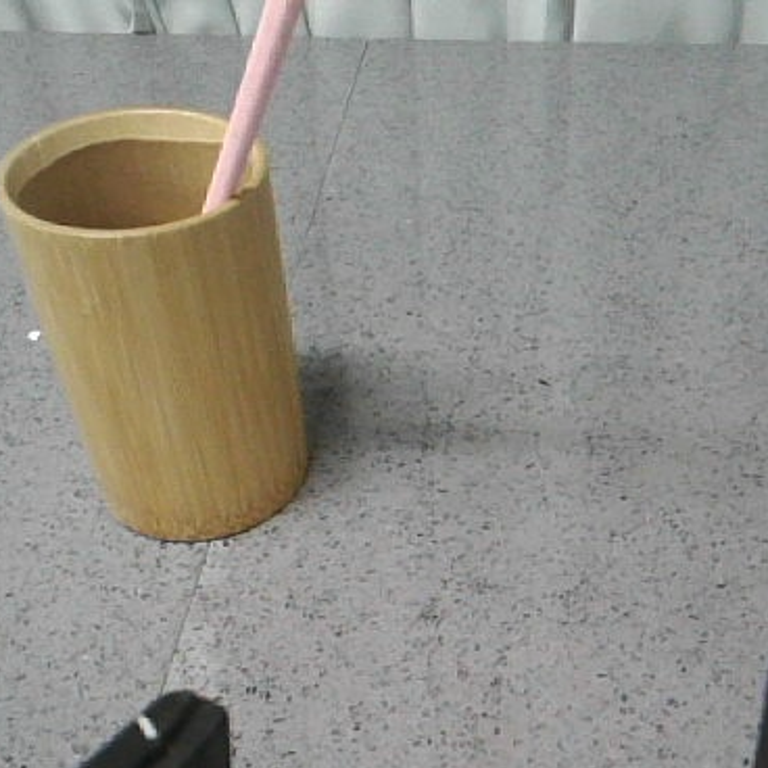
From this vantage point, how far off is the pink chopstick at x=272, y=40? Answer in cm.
26.8 centimetres, roughly.
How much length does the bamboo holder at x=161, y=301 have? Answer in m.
It's about 0.150 metres long.
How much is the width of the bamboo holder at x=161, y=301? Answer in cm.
Around 7.7 centimetres, I'd say.
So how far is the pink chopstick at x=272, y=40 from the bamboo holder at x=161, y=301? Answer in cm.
Around 8.3 centimetres.
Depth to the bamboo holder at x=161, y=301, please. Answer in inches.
The depth is 12.1 inches.
